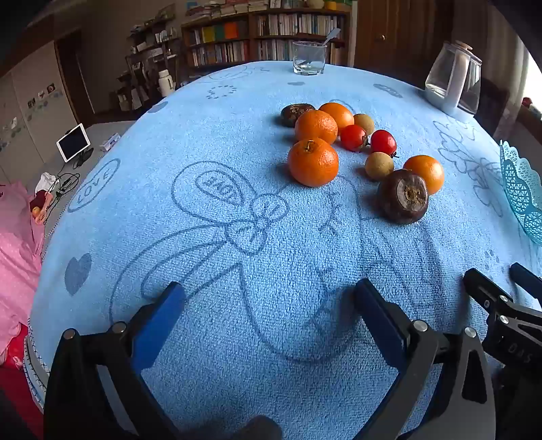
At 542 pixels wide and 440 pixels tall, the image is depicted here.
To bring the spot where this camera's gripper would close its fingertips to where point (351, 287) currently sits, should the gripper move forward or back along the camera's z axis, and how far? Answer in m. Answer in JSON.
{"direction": "back", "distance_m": 0.024}

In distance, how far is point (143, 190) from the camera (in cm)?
15.4

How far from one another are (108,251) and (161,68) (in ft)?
7.168

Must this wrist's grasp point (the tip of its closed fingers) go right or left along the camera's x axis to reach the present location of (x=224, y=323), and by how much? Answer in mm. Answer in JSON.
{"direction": "left", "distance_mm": 23}

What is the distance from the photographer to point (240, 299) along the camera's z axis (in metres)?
0.106

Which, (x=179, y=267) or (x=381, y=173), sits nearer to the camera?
(x=179, y=267)

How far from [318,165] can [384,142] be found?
89 mm

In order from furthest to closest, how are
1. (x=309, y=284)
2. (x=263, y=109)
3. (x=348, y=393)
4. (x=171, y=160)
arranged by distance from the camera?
1. (x=263, y=109)
2. (x=171, y=160)
3. (x=309, y=284)
4. (x=348, y=393)

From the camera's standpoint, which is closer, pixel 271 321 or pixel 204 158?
pixel 271 321

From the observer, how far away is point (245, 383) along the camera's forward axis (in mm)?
79

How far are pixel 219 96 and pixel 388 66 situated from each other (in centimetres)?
181.5

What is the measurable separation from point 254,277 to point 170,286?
0.047m

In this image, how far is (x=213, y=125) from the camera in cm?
21.5

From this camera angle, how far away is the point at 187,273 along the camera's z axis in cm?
11.4

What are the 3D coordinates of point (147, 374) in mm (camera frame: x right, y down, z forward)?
(-66, 82, 76)

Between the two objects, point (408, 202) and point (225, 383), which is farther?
point (408, 202)

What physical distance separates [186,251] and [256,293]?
0.051 meters

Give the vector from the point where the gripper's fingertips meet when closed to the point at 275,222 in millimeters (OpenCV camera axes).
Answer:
(5, -35, 4)

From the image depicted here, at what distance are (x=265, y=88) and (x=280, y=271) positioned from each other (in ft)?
0.973

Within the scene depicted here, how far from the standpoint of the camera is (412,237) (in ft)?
0.411

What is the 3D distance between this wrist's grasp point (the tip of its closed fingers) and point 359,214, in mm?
78

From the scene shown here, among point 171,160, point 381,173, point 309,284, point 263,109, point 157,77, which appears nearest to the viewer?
point 309,284

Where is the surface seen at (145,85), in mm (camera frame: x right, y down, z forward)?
(-1251, -1400, 1484)

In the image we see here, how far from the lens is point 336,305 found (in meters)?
0.102

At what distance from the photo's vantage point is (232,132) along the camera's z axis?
8.10 inches

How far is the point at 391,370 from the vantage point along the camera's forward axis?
74 millimetres

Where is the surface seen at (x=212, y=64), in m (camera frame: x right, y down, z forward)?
(-0.570, -1.620, 1.619)
